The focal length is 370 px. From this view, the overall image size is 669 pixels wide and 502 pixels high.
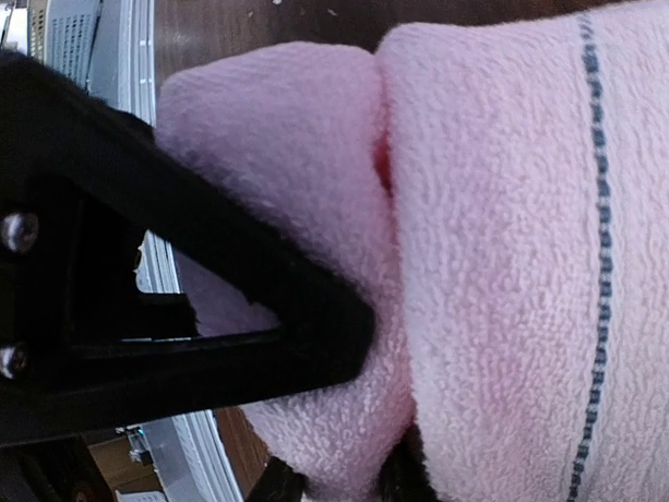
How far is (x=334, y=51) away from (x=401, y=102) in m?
0.015

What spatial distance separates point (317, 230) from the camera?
0.194 feet

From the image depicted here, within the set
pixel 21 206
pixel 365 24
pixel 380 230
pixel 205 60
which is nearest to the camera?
pixel 21 206

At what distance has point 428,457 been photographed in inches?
2.40

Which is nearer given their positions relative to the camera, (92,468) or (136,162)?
(136,162)

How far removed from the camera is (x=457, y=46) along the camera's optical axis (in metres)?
0.051

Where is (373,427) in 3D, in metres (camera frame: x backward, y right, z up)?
(-0.066, 0.008, -0.034)

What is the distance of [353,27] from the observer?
0.089 meters

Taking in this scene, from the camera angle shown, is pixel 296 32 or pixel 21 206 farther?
pixel 296 32

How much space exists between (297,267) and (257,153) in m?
0.020

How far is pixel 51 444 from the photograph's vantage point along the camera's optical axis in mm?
80

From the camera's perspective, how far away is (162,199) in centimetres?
4.7

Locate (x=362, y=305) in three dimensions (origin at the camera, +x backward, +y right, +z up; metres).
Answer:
(-0.061, 0.005, -0.009)

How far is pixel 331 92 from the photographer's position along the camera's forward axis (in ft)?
0.187

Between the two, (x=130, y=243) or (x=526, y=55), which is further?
(x=130, y=243)

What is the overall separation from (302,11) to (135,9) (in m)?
0.300

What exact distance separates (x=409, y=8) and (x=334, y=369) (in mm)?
82

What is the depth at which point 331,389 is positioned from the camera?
66 mm

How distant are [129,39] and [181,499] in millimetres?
653

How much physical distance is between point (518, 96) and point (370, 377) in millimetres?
53

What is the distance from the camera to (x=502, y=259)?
5.1 centimetres

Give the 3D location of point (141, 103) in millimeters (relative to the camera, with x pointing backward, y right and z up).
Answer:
(-260, -159, 121)

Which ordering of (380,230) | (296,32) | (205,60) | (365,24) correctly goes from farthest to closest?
(205,60) → (296,32) → (365,24) → (380,230)
